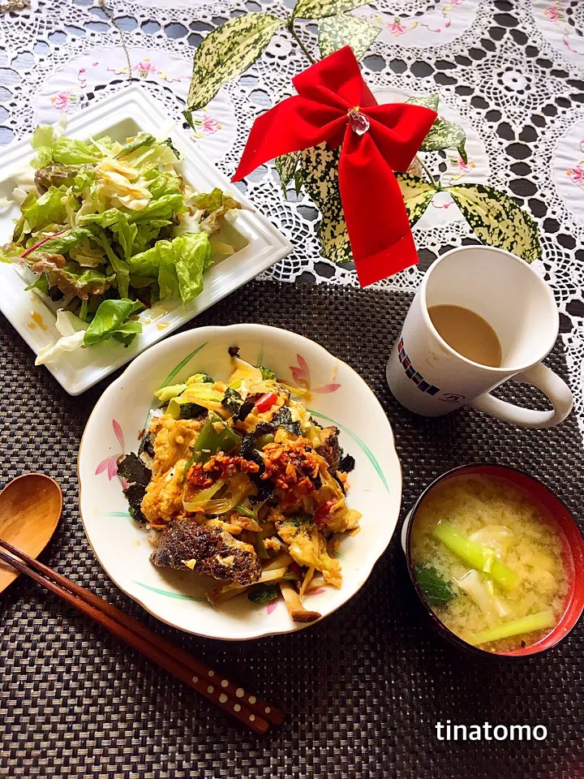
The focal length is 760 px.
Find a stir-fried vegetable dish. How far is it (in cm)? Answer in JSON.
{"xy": [242, 487], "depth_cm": 46.3}
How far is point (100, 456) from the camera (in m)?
0.473
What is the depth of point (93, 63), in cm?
64.5
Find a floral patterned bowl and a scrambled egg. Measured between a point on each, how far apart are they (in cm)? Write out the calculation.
Floral patterned bowl: pixel (324, 405), depth ≈ 51.7 cm
Scrambled egg: pixel (169, 467), depth ≈ 47.5 cm
Gap across the image ≈ 10.5 cm
Depth gap = 51.7 - 47.5 = 4.2 cm
Total distance = sqrt(gap across the image^2 + depth gap^2) = sqrt(10.5^2 + 4.2^2) = 11.3 cm
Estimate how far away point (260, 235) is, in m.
0.561
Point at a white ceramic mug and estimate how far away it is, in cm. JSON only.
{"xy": [510, 322], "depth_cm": 51.7}
